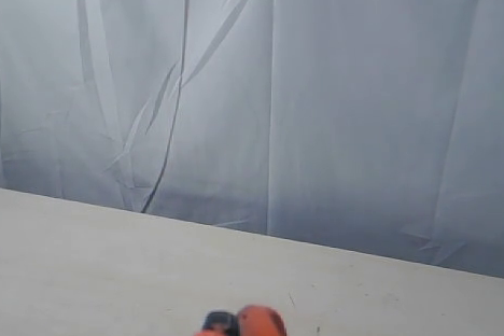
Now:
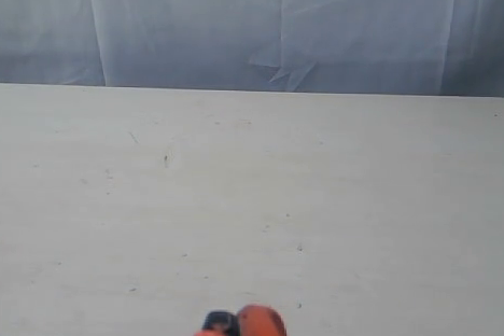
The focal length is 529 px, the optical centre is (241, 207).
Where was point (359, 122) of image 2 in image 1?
out of view
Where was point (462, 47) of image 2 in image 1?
out of view
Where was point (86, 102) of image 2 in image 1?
[253, 255]
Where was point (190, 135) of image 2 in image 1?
[339, 307]
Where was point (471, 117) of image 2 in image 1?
out of view
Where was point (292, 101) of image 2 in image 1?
[439, 282]
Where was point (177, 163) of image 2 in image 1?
out of view
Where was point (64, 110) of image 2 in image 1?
[234, 261]
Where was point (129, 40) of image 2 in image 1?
[295, 198]
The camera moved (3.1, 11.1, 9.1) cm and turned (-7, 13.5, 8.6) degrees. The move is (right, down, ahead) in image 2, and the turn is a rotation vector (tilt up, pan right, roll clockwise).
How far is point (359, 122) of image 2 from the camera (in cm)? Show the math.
In image 1: out of view, so can't triangulate
Estimated depth ≈ 60.2 cm
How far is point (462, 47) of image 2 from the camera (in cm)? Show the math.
In image 1: out of view, so can't triangulate
Estimated depth ≈ 68.9 cm
